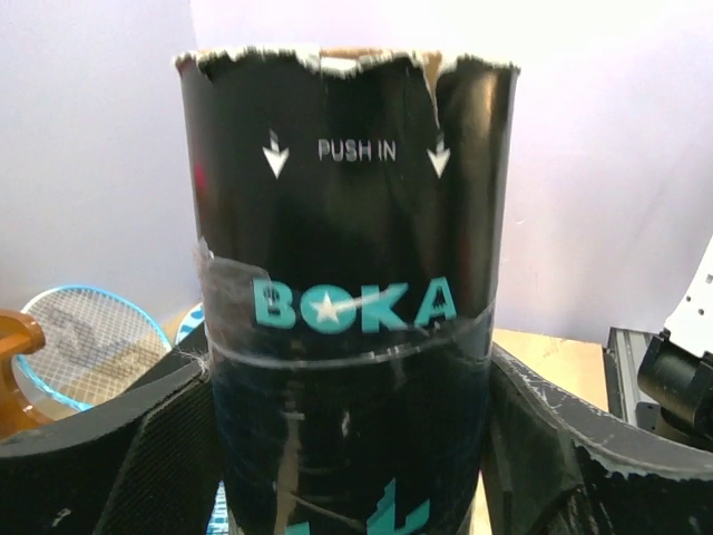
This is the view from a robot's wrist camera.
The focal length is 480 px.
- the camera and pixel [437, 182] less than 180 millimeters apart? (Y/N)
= Y.
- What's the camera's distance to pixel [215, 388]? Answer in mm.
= 102
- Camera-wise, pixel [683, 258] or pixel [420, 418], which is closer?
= pixel [420, 418]
